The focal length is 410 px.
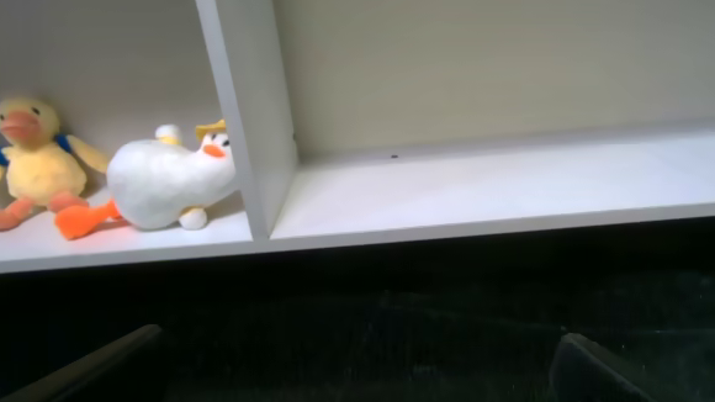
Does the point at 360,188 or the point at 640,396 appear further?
the point at 360,188

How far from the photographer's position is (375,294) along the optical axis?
37.5cm

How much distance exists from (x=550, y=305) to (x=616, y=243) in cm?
11.8

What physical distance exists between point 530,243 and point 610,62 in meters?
0.226

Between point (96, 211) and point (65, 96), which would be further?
point (65, 96)

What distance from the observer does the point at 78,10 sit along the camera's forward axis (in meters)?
0.394

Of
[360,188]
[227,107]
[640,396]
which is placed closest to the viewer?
[640,396]

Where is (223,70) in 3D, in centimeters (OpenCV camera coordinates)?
(-8.9, -8.6, 27.1)

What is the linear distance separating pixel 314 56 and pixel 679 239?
1.347 feet

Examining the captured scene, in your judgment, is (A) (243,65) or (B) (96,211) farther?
(B) (96,211)

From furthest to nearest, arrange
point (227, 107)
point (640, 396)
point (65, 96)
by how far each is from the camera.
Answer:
point (65, 96)
point (227, 107)
point (640, 396)

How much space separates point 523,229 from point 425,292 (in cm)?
10.9

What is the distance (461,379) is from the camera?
0.926ft

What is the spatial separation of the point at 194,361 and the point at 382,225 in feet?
0.632

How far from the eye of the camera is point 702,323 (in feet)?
0.974

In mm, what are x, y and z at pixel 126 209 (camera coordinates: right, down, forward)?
(-190, 7, 332)

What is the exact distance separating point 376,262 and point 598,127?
0.306 m

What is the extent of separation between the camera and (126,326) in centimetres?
38.1

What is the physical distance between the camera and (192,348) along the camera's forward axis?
343mm

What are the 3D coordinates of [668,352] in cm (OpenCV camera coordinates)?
(22.0, 10.7, 27.8)

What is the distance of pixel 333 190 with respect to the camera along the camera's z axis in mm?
386

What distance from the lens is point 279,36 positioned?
42.4 cm

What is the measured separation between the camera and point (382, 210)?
33.8 cm
